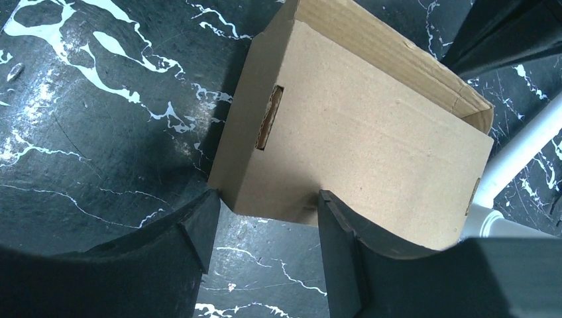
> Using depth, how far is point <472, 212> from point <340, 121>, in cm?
17.7 centimetres
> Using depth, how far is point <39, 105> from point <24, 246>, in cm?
6.9 centimetres
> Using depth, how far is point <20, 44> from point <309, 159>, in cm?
14.0 centimetres
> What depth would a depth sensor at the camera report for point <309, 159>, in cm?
14.1 centimetres
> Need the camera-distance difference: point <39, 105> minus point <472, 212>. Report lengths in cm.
-11.1 centimetres
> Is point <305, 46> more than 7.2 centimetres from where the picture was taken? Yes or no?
yes
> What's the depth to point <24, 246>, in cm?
13.9 centimetres
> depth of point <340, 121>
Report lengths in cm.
14.5 centimetres
